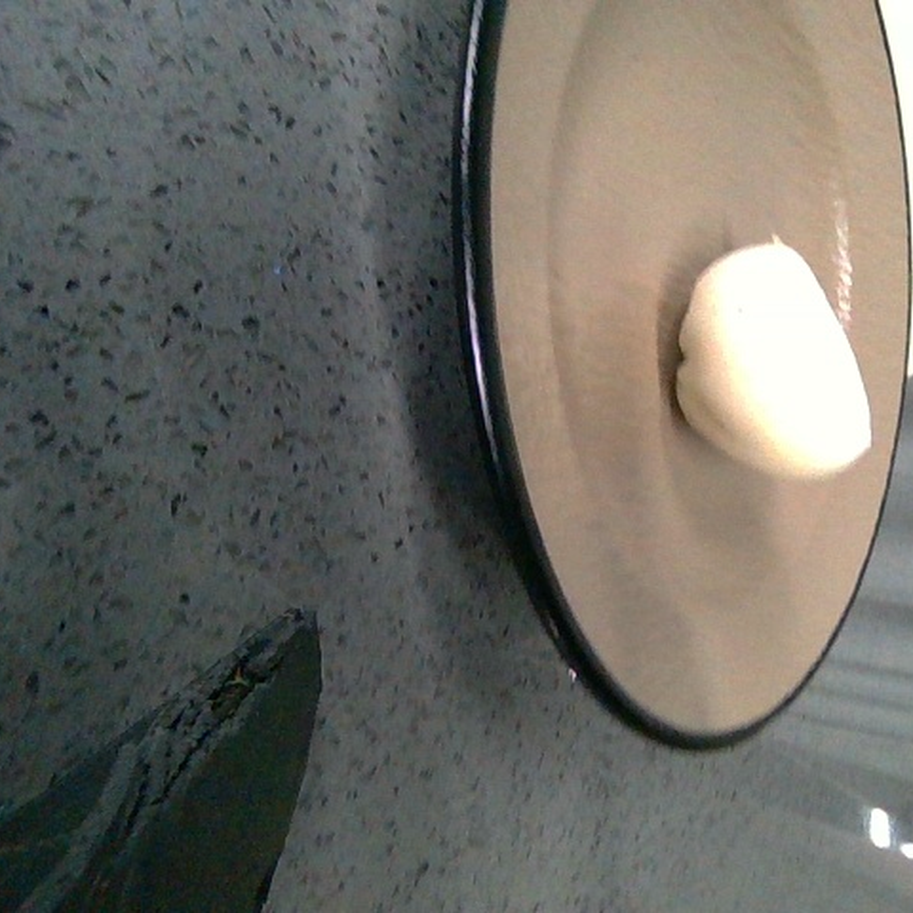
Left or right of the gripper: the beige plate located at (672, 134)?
right
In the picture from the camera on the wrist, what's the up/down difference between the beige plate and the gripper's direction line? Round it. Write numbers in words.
five centimetres up
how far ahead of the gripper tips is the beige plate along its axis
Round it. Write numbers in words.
fourteen centimetres
